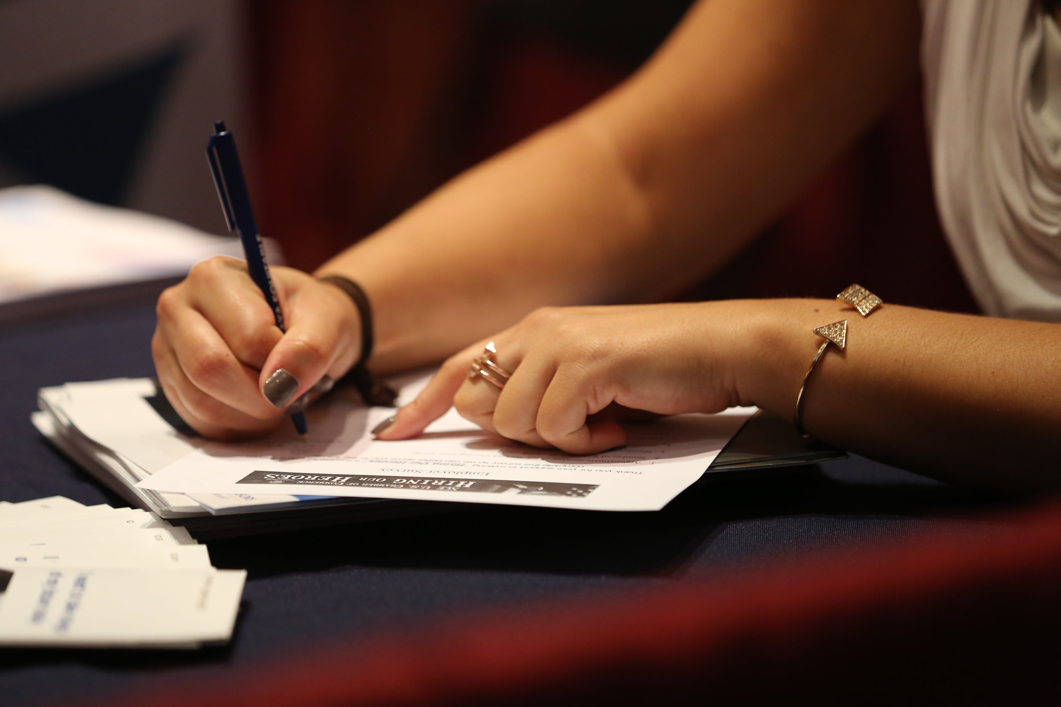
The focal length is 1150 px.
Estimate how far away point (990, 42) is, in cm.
51.5
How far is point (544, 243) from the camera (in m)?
0.597
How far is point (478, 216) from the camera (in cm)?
59.7
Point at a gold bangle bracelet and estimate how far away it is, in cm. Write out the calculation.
Location: (835, 338)
Edges: (796, 430), (863, 287)
Apparent span = √((863 − 796)² + (430 − 287)²) = 158 px
Real span ≈ 5.9 cm
Distance from the camera = focal length × real span / apparent span = 1150 × 5.9 / 158 = 42.9 cm
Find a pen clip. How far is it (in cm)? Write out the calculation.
Location: (221, 174)
Edges: (214, 123), (229, 230)
Apparent span = √((229 − 214)² + (230 − 123)²) = 108 px
Real span ≈ 4.3 cm
Distance from the camera = focal length × real span / apparent span = 1150 × 4.3 / 108 = 45.8 cm
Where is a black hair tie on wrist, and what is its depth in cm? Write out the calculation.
Location: (361, 367)
Edges: (345, 278), (377, 405)
Apparent span = √((377 − 345)² + (405 − 278)²) = 131 px
Real span ≈ 6.0 cm
Distance from the camera = focal length × real span / apparent span = 1150 × 6.0 / 131 = 52.7 cm
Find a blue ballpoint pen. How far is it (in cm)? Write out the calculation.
Location: (244, 223)
Edges: (214, 123), (303, 437)
Apparent span = √((303 − 214)² + (437 − 123)²) = 326 px
Real span ≈ 12.8 cm
Distance from the camera = focal length × real span / apparent span = 1150 × 12.8 / 326 = 45.2 cm
